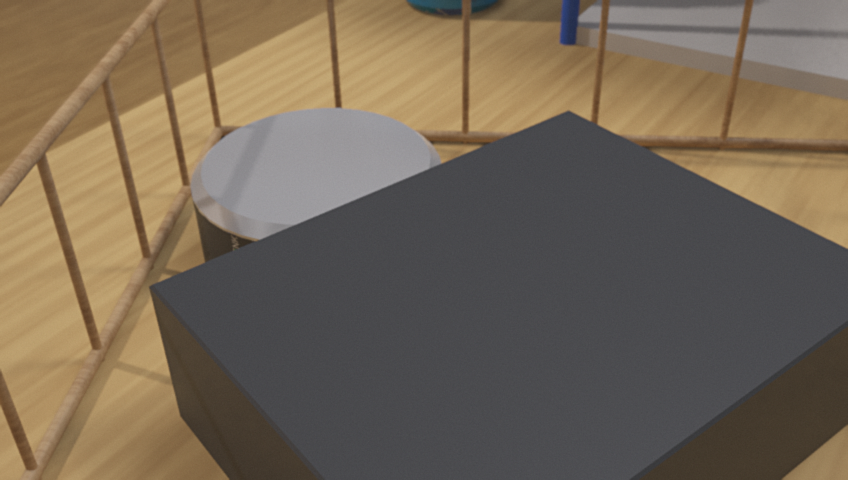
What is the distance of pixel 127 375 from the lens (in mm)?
280

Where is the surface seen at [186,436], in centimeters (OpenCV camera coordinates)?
(-6.6, 5.5, 25.9)

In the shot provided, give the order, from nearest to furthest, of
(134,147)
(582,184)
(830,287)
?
(830,287), (582,184), (134,147)

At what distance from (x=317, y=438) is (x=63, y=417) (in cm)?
10.3

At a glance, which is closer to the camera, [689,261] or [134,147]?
[689,261]

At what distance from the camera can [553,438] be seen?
19.2 cm

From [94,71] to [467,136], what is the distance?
162mm

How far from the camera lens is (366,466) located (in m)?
0.186

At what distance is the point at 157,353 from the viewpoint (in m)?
0.287

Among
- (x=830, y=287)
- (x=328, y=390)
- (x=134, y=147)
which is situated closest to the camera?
(x=328, y=390)

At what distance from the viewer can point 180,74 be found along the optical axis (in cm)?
235.6

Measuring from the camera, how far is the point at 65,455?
0.834 ft

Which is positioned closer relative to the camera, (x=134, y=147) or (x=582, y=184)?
(x=582, y=184)

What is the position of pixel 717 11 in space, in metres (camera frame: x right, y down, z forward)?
(0.152, -0.119, 0.480)

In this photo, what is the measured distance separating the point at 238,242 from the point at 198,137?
0.419 ft

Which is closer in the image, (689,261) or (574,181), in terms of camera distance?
(689,261)

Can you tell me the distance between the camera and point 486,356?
21.2 cm

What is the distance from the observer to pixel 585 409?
7.80 inches

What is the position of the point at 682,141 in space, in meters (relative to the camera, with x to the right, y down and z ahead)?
(0.106, -0.041, 0.381)

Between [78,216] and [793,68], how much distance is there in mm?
316

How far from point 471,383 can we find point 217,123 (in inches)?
9.01

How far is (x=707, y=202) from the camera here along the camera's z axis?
26.3 cm

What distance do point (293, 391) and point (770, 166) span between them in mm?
245
